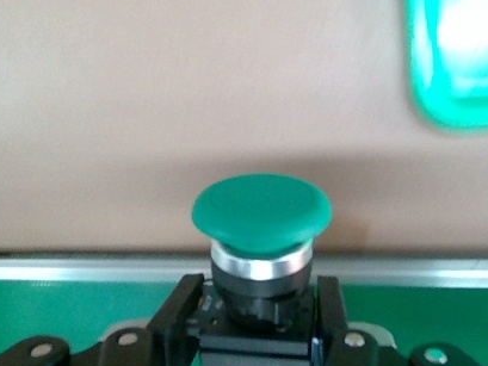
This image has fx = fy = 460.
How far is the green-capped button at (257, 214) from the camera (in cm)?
13.2
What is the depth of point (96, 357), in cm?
11.6
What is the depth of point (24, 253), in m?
0.329
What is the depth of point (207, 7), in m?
0.294
